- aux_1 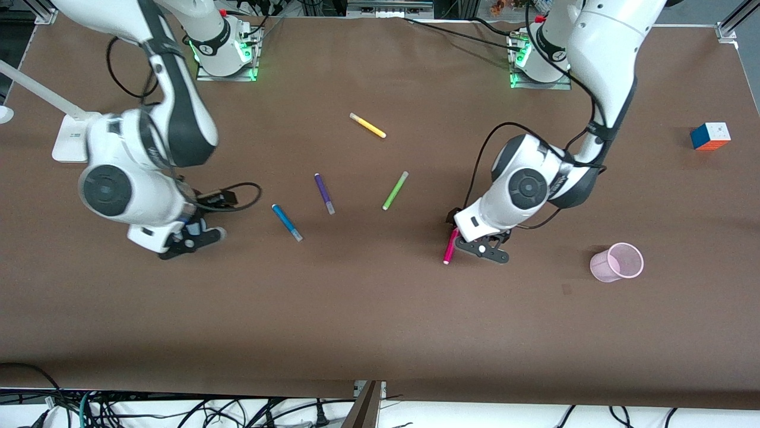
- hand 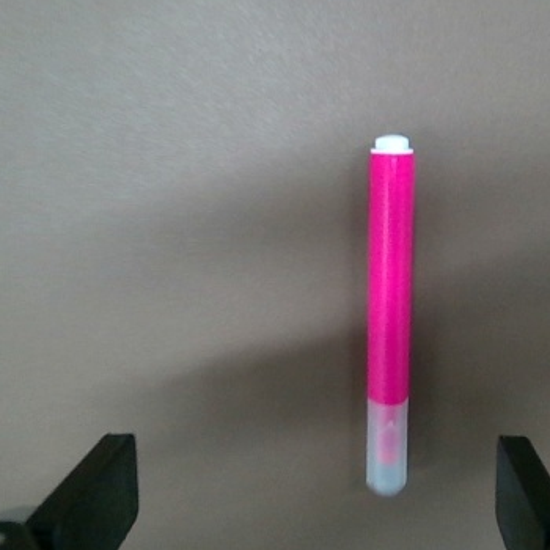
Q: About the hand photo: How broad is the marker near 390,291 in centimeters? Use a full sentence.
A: The marker near 390,291 has a width of 1.5 cm.
